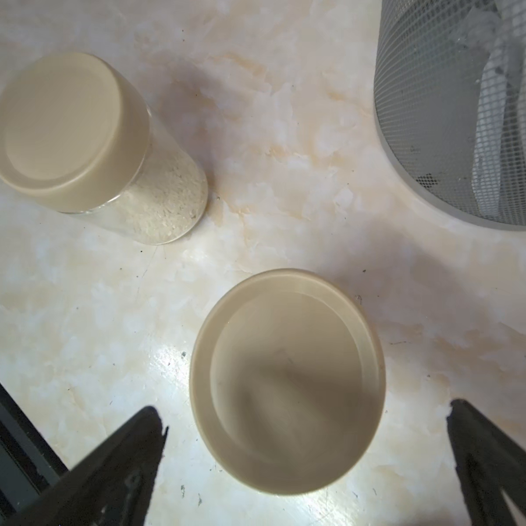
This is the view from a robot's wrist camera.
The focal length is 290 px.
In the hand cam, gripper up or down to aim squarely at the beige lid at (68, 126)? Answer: Up
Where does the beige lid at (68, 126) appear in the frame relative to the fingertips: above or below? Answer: Above
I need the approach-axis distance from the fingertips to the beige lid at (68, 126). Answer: Approximately 4.1 in
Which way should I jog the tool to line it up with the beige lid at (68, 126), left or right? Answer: Left
